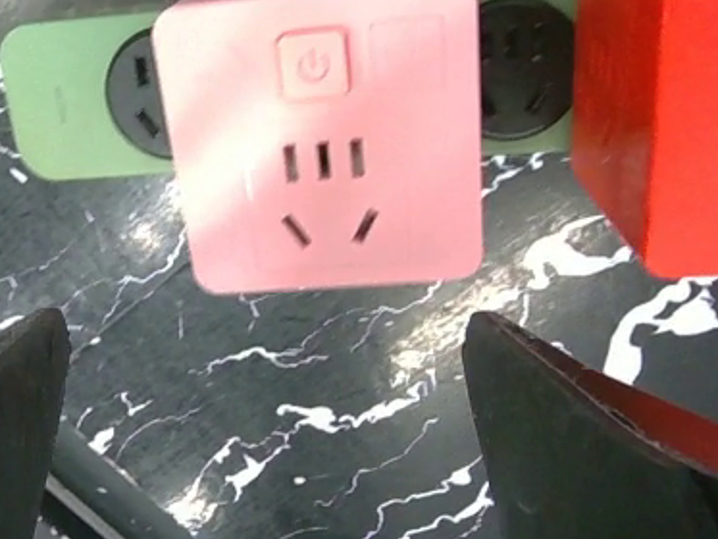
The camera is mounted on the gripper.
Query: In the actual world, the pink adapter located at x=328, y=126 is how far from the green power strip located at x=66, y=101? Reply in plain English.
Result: As the crow flies, the pink adapter located at x=328, y=126 to the green power strip located at x=66, y=101 is 9.8 centimetres.
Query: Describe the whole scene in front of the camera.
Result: A pink square socket panel with a power symbol sits in front of a green object with round black sockets, and a bright red box-like object is at the right. They are on a black marble-patterned surface with white veins. Two dark gripper fingers reach in from the lower left and right.
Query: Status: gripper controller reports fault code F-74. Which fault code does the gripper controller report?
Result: Fault code F-74.
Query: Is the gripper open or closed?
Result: The gripper is open, with a wide gap between its two fingers.
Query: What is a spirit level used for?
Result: A spirit level is used to check whether a surface is perfectly horizontal or vertical.
